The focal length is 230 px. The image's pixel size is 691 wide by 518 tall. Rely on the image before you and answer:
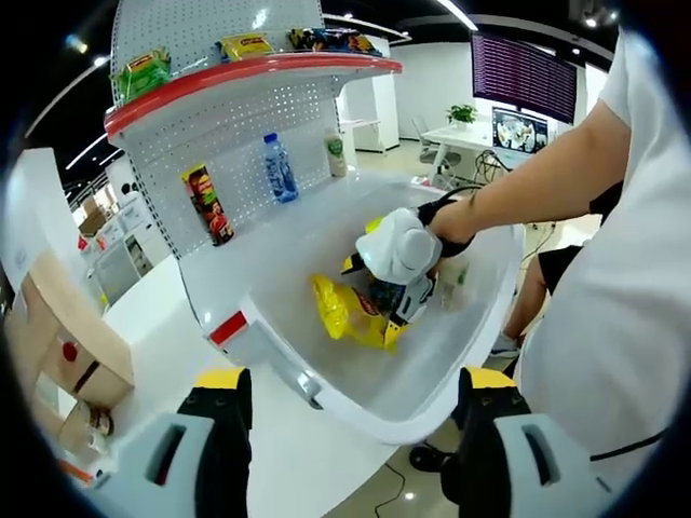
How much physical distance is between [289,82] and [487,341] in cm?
79.6

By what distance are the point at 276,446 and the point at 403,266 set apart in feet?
1.29

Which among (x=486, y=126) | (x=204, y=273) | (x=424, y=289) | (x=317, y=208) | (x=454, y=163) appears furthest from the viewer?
(x=486, y=126)

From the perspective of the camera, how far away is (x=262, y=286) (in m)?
0.31

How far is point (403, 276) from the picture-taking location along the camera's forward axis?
0.736 feet

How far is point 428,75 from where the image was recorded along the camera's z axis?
3274mm

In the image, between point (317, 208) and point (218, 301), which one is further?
point (317, 208)

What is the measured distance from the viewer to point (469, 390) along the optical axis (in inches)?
3.16

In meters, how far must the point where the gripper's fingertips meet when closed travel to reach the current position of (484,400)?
0.08

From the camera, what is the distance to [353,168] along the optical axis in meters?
0.79

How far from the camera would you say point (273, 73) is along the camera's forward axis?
0.957 ft

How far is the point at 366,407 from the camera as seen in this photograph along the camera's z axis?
34.3 centimetres

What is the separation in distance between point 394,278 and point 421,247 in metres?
0.05

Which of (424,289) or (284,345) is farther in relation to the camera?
(424,289)

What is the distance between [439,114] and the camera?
147.09 inches

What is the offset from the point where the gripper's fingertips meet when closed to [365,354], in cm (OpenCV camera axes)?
(2.7, 13.4, 30.6)

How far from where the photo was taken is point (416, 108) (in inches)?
154.75

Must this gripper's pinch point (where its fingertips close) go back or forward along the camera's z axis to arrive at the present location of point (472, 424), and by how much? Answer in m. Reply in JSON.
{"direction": "back", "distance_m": 0.066}

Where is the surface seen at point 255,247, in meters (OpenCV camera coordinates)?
(-0.221, -0.034, 0.479)

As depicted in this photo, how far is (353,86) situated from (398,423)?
480.3cm

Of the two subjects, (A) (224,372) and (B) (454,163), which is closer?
(A) (224,372)

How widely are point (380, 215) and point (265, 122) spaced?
1.531 ft

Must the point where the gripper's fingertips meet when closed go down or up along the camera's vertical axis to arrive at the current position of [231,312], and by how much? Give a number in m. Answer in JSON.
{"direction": "down", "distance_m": 0.033}

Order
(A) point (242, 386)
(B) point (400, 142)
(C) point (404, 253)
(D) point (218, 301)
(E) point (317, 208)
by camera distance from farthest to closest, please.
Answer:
1. (B) point (400, 142)
2. (E) point (317, 208)
3. (D) point (218, 301)
4. (C) point (404, 253)
5. (A) point (242, 386)

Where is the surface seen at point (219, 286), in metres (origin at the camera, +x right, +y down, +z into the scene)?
(-0.263, 0.047, 0.392)

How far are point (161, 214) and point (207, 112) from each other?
0.980ft

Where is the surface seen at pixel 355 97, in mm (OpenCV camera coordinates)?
(46, -3176, 3551)
